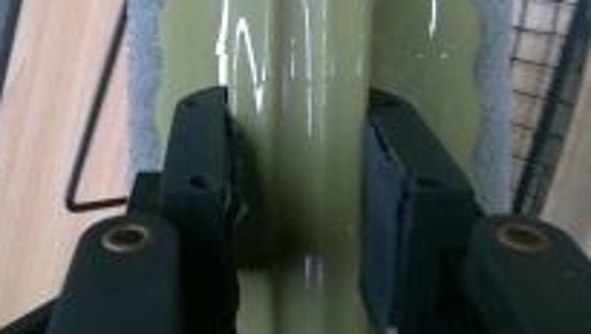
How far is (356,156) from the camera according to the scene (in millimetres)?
92

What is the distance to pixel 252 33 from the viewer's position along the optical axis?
9.1 cm

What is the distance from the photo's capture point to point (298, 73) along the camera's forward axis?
9.1 cm

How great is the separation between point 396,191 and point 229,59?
1.25 inches

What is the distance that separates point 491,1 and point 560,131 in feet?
0.548

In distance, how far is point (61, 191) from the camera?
41.4cm

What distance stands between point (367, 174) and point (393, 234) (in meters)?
0.012

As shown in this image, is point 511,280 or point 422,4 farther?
point 422,4

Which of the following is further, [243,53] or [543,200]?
[543,200]

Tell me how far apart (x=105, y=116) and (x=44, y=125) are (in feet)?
0.195

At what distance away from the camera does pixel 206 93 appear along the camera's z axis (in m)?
0.099

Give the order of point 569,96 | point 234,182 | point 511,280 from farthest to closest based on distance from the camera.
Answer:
point 569,96, point 234,182, point 511,280

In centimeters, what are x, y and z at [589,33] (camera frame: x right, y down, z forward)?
(11.5, -5.3, 25.5)

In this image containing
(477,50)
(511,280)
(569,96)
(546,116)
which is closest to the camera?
(511,280)

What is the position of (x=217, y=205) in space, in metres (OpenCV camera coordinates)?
(-0.010, 0.005, 0.076)

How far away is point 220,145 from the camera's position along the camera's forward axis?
8.5 cm

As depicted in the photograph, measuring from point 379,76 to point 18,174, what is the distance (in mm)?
392

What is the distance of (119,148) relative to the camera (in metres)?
0.386

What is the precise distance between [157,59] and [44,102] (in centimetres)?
32.2

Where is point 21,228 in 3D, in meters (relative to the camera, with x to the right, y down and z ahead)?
(-0.197, 0.045, 0.438)

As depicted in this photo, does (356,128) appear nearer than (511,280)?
No

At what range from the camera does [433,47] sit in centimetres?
10.7

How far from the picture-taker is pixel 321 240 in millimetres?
93
